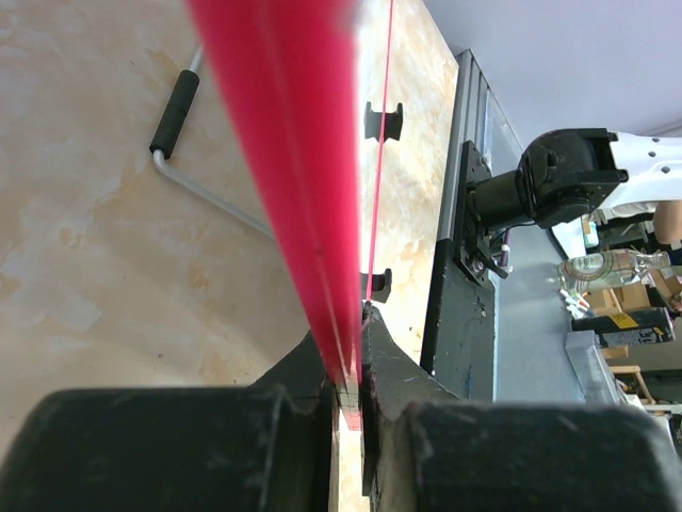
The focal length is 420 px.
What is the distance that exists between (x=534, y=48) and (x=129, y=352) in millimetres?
692

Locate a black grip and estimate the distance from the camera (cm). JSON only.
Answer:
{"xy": [175, 114], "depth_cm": 21.3}

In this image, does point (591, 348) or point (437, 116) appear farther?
point (591, 348)

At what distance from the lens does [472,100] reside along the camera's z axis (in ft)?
1.963

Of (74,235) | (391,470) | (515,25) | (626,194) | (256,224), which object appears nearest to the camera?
(391,470)

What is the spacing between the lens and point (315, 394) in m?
0.075

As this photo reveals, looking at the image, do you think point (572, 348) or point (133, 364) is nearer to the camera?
point (133, 364)

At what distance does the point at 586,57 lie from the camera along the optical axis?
2.039 feet

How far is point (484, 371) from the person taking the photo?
1.415 feet

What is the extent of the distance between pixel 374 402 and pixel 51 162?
0.555 ft

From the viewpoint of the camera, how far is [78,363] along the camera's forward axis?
0.159 meters

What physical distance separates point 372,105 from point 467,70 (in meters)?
0.311

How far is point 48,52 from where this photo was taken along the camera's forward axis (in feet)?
0.576

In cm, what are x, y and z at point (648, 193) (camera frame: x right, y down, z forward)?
(29.2, -6.1, 39.7)

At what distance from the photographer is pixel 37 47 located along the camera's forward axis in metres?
0.173

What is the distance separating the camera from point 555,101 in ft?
2.265

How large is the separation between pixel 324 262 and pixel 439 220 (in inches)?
16.19

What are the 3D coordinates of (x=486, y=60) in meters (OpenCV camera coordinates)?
(0.224, -0.314, 0.661)
